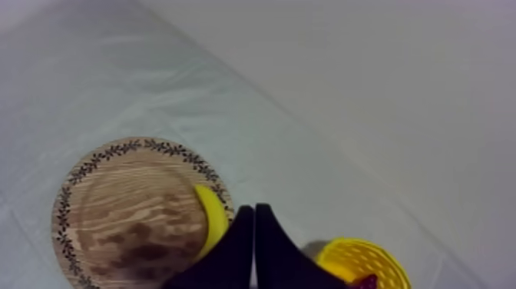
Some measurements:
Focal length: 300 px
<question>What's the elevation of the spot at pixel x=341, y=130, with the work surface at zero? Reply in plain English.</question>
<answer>Its height is 4 centimeters.</answer>
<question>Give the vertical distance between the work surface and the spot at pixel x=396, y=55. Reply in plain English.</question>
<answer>Its height is 23 centimeters.</answer>
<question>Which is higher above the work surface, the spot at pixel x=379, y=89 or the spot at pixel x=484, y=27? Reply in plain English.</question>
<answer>It's the spot at pixel x=484, y=27.</answer>
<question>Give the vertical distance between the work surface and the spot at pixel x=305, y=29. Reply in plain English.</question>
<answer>It's 16 centimeters up.</answer>
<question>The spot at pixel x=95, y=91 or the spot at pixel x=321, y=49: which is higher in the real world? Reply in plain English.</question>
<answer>The spot at pixel x=321, y=49 is higher.</answer>
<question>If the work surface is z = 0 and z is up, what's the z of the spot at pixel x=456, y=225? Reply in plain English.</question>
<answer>It's 6 centimeters up.</answer>
